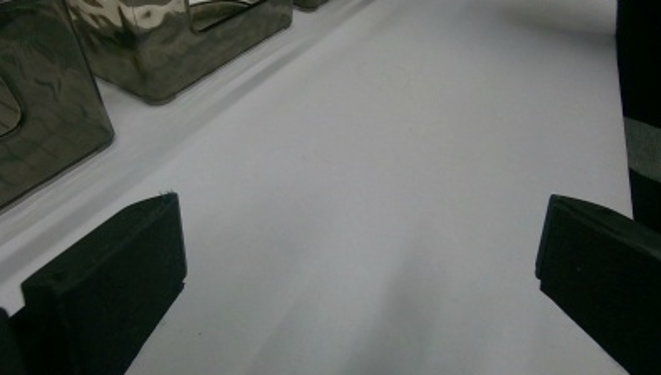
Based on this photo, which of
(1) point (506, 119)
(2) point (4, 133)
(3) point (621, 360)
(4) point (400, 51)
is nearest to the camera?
(3) point (621, 360)

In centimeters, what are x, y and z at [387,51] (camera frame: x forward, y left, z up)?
(28.8, -4.5, 10.9)

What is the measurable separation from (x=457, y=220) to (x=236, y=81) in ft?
0.534

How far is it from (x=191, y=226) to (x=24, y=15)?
9.9 cm

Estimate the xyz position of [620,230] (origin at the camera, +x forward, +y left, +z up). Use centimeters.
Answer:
(6.8, -5.4, -0.8)

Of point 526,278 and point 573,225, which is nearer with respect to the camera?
point 573,225

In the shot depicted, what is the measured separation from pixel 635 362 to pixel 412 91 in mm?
212

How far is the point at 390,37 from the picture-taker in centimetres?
30.4

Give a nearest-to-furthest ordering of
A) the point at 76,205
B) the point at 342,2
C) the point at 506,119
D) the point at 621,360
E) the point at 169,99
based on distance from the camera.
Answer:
1. the point at 621,360
2. the point at 76,205
3. the point at 169,99
4. the point at 506,119
5. the point at 342,2

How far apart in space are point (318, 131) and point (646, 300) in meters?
0.172

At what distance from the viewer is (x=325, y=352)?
132 mm

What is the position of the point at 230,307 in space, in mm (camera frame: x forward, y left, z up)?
(139, 39, -46)

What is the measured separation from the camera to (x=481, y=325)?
0.146m

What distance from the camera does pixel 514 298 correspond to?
0.509 feet

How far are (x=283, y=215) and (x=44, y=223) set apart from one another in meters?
0.103

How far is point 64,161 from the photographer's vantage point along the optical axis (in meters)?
0.166

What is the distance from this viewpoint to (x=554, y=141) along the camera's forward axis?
233mm

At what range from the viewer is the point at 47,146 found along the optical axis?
0.515 feet

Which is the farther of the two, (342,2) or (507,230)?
(342,2)

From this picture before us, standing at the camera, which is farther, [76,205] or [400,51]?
[400,51]

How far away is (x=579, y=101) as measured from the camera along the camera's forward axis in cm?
27.1

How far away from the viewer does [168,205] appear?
0.074m

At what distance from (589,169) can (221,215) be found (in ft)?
0.704
